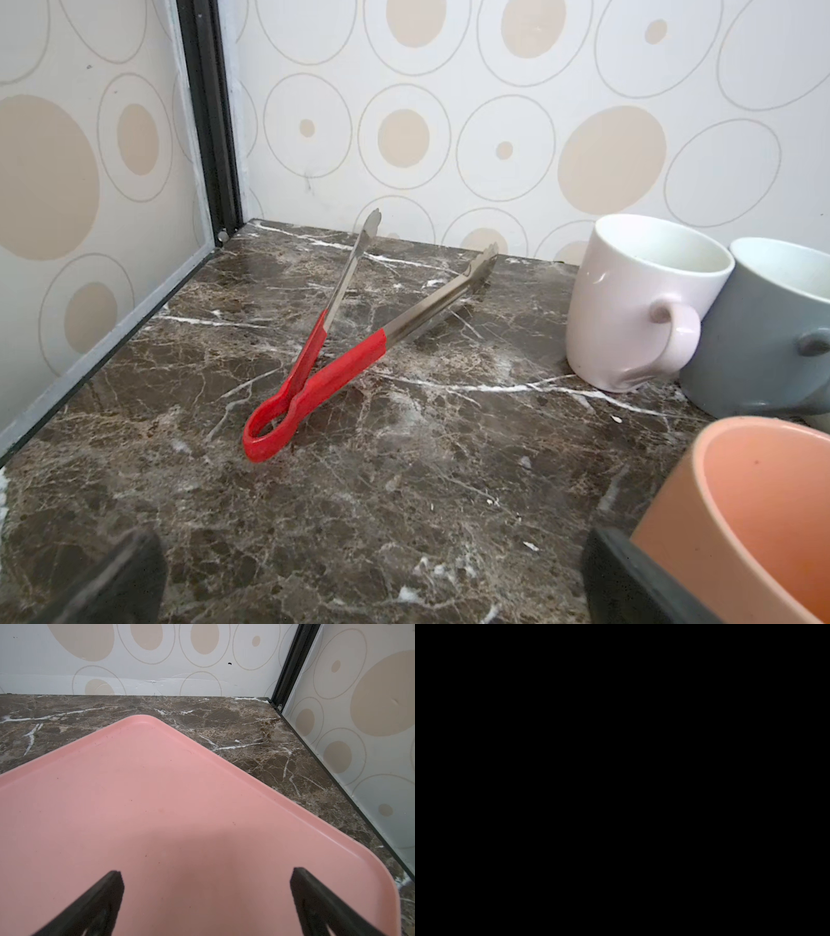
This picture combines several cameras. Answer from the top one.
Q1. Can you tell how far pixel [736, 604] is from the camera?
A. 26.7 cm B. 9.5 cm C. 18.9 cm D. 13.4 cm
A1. D. 13.4 cm

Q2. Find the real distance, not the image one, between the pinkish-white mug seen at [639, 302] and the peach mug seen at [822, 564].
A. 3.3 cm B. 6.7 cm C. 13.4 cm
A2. C. 13.4 cm

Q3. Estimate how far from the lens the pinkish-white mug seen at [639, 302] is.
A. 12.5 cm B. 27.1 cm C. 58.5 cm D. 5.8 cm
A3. B. 27.1 cm

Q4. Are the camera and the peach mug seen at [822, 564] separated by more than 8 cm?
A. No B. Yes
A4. B. Yes

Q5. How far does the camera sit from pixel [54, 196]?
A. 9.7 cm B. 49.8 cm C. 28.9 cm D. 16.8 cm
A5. C. 28.9 cm

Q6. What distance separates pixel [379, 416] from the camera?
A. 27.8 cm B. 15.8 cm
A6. A. 27.8 cm

